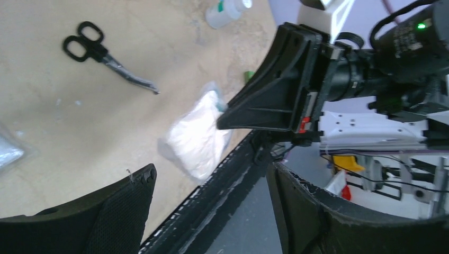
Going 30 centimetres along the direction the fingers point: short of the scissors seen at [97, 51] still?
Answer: no
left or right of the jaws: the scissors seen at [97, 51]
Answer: left
